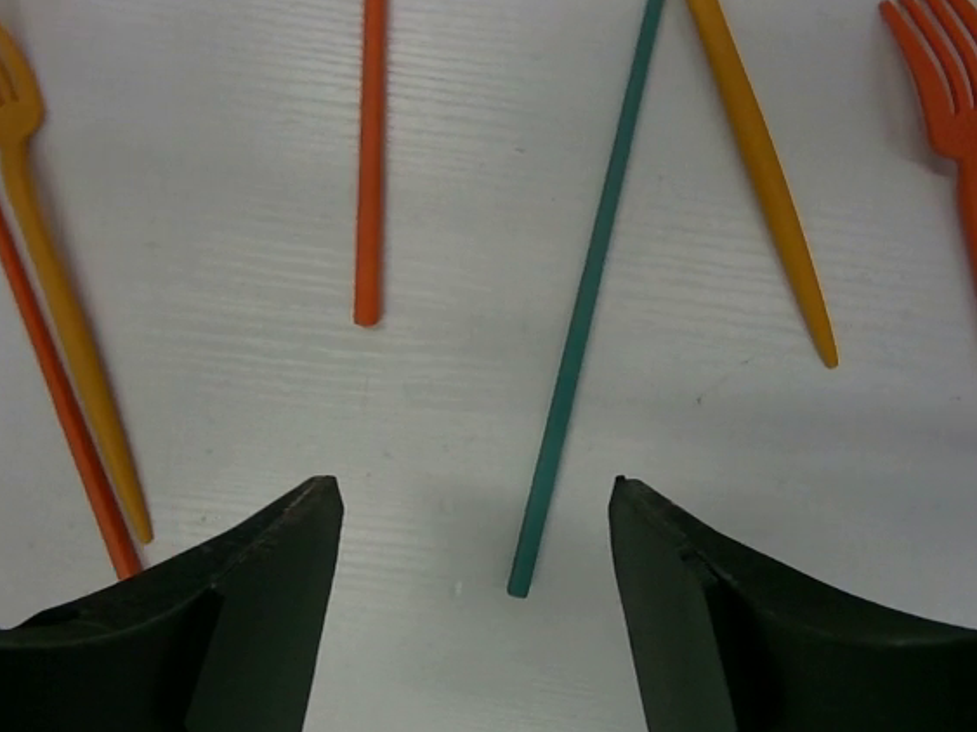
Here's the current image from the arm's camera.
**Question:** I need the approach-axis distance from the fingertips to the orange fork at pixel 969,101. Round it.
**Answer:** ~4 inches.

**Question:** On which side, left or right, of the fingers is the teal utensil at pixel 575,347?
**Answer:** Right.

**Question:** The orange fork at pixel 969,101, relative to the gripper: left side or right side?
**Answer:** Right.

